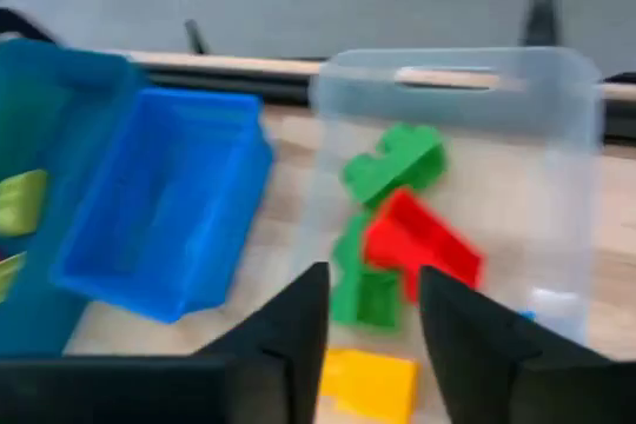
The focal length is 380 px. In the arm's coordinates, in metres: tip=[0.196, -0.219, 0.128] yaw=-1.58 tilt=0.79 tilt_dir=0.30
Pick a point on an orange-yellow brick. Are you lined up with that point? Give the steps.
Orange-yellow brick: at (368, 382)
Where the gripper would land, going straight down: (423, 325)
Offset right in the picture ≈ -0.026 m
Offset up in the picture ≈ -0.030 m
Picture right, in the arm's axes = (cos(yaw), sin(yaw)) = (cos(-1.58), sin(-1.58)) = (-0.009, -1.000)
Picture up, in the arm's axes = (-sin(yaw), cos(yaw)) = (1.000, -0.009)
Move = offset right * picture right + offset up * picture up = -0.026 * (-0.009, -1.000) + (-0.030) * (1.000, -0.009) = (-0.030, 0.026) m
New position = tip + move = (0.196, -0.219) + (-0.030, 0.026) = (0.166, -0.193) m
Distance to move = sqrt((-0.030)^2 + 0.026^2) = 0.040 m
Lined up (within 0.02 m)? 0.040 >= 0.02, so no
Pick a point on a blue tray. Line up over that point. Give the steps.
Blue tray: at (147, 258)
Where the gripper would land, going straight down: (423, 325)
Offset right in the picture ≈ -0.210 m
Offset up in the picture ≈ 0.055 m
Picture right, in the arm's axes = (cos(yaw), sin(yaw)) = (cos(-1.58), sin(-1.58)) = (-0.009, -1.000)
Picture up, in the arm's axes = (-sin(yaw), cos(yaw)) = (1.000, -0.009)
Move = offset right * picture right + offset up * picture up = -0.210 * (-0.009, -1.000) + 0.055 * (1.000, -0.009) = (0.057, 0.210) m
New position = tip + move = (0.196, -0.219) + (0.057, 0.210) = (0.253, -0.009) m
Distance to move = sqrt(0.057^2 + 0.210^2) = 0.218 m
Lined up before moving (within 0.02 m)? 0.218 >= 0.02, so no
